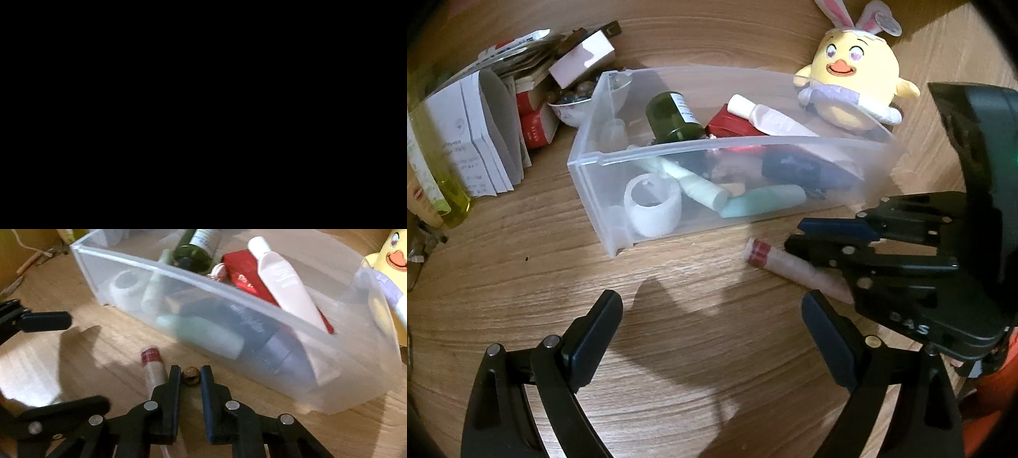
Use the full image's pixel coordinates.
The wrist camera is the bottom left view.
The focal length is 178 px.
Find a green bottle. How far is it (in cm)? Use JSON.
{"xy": [199, 245], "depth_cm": 15.8}
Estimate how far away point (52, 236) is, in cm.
30.8
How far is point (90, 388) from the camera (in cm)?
12.3
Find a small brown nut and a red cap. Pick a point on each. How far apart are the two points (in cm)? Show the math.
Small brown nut: pixel (191, 375), depth ≈ 12.4 cm
Red cap: pixel (151, 356), depth ≈ 13.3 cm
Gap in the image plane ≈ 3.3 cm
Depth gap = 13.3 − 12.4 = 0.9 cm
Straight-line distance = √(gap in the image plane² + depth gap²) = √(3.3² + 0.9²) = 3.4 cm
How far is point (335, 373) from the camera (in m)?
0.07
